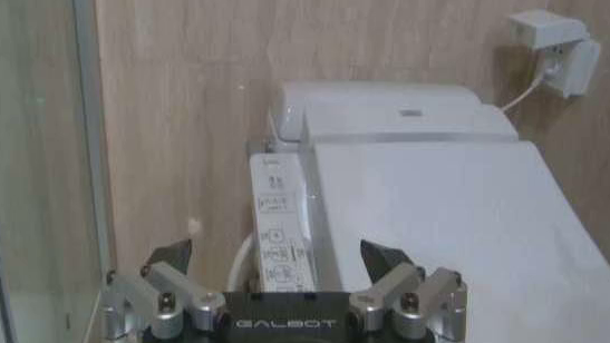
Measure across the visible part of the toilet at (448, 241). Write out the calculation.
True span: about 47.4 cm
Endpoints: (257, 241), (591, 241)
Span in pixels = 591 - 257 = 334 px
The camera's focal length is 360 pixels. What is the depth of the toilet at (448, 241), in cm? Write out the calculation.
Distance = focal length * true span / span in pixels = 360 * 47.4 / 334 = 51.1 cm
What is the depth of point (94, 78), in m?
0.770
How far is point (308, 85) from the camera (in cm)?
77.7
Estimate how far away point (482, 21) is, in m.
0.888
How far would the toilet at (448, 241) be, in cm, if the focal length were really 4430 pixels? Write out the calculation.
Distance = focal length * true span / span in pixels = 4430 * 47.4 / 334 = 628.7 cm
